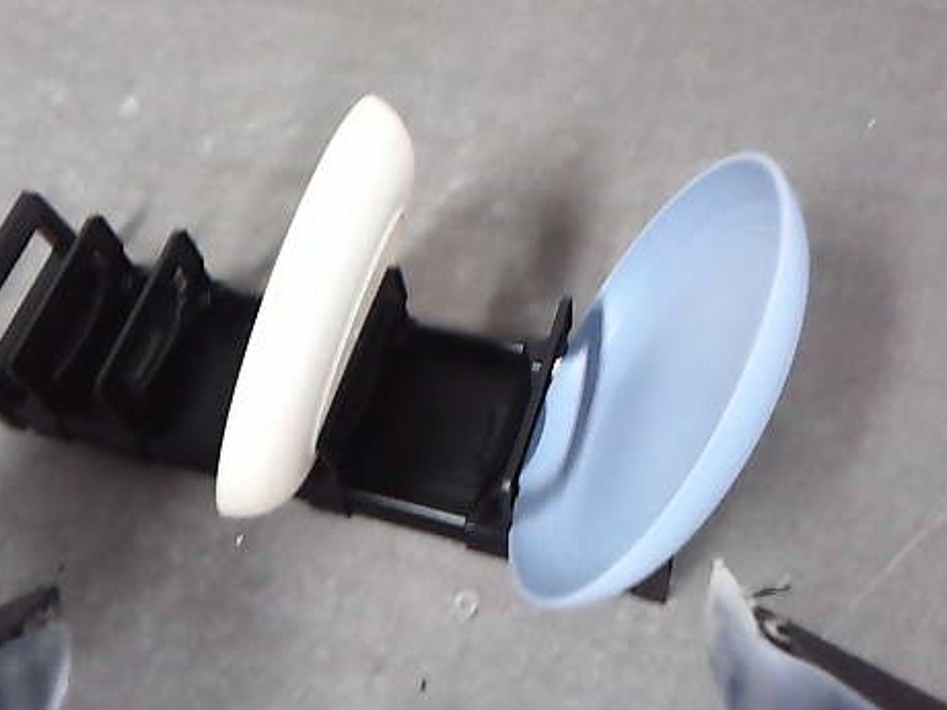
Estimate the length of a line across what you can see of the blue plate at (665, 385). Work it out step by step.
True size ≈ 18.3 cm
Edge pixels: (544, 605), (783, 175)
Size in pixels = sqrt((783 - 544)^2 + (605 - 175)^2) = 492 px
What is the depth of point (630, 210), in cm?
54.4
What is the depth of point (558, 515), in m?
0.438
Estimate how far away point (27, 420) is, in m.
0.551
